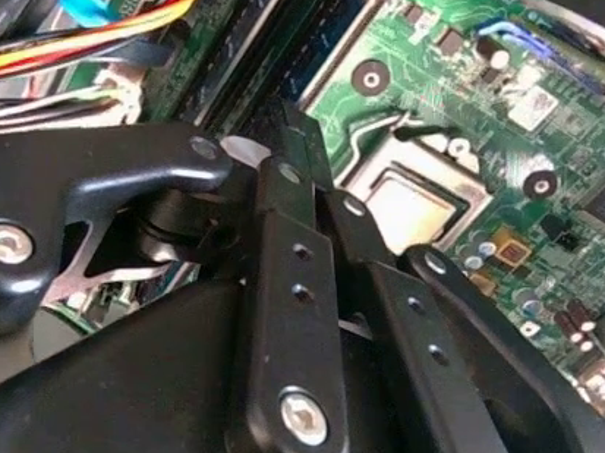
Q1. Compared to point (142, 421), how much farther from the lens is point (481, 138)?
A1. around 13.4 cm

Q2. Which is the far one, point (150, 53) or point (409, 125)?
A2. point (409, 125)

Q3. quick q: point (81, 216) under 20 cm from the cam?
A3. yes

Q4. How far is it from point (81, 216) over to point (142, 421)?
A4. around 3.9 cm

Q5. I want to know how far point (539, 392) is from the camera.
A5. around 10.3 cm

